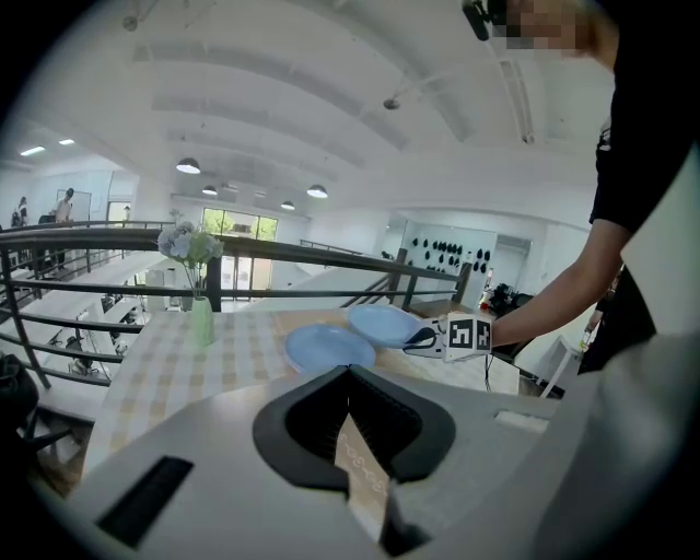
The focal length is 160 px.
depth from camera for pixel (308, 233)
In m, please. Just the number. 5.71
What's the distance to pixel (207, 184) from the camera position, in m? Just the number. 4.02
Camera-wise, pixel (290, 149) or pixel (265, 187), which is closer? pixel (290, 149)
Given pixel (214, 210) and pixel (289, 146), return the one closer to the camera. pixel (289, 146)
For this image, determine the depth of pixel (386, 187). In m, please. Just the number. 3.57
